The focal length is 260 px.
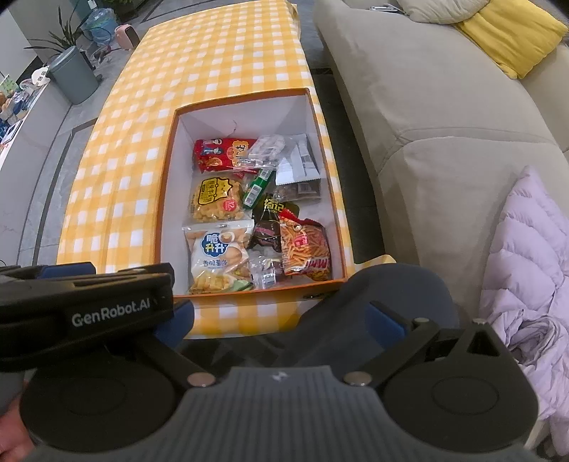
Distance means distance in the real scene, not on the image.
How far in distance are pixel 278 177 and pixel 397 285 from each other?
8.75 inches

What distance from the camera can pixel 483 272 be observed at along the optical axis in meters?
0.353

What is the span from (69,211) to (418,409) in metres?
0.668

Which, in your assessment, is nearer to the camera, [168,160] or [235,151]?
[168,160]

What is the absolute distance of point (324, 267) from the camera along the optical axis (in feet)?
1.153

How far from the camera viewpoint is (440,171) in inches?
17.56

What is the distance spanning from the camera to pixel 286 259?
349mm

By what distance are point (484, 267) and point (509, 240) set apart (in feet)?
0.223

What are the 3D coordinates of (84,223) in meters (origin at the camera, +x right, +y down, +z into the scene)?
(-0.412, -0.033, 0.449)

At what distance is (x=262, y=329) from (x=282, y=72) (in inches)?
21.92

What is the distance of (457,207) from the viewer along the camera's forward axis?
1.357ft

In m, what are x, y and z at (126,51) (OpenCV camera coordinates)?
(-1.264, -1.541, 1.499)

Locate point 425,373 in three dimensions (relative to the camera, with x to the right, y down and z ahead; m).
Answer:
(0.036, 0.034, 0.054)

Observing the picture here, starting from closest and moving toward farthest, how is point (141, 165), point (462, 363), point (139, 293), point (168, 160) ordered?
point (462, 363) → point (139, 293) → point (168, 160) → point (141, 165)

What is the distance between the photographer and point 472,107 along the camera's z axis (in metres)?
0.480

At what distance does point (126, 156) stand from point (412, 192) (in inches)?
24.14

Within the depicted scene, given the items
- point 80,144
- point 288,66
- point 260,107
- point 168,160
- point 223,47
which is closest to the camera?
point 168,160

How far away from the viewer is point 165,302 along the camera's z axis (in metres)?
0.087

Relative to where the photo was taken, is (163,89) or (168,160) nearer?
(168,160)

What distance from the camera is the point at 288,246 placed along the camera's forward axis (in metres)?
0.352

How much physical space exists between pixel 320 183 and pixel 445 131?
1.143 ft

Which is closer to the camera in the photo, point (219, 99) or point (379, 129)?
point (219, 99)

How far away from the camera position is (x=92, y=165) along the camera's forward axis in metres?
0.505
